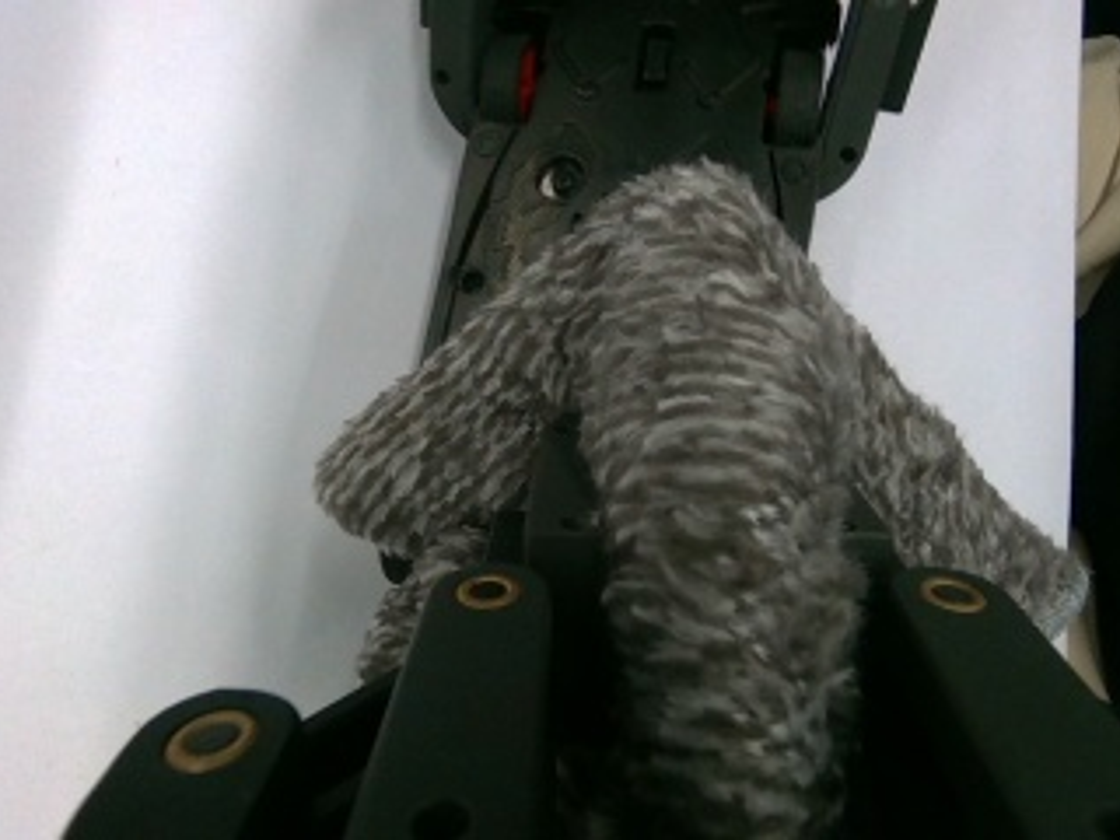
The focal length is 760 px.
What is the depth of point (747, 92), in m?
0.142
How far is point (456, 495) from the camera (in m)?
0.097
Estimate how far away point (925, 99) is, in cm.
18.0
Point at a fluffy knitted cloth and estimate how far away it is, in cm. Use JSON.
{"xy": [670, 327], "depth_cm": 8.0}
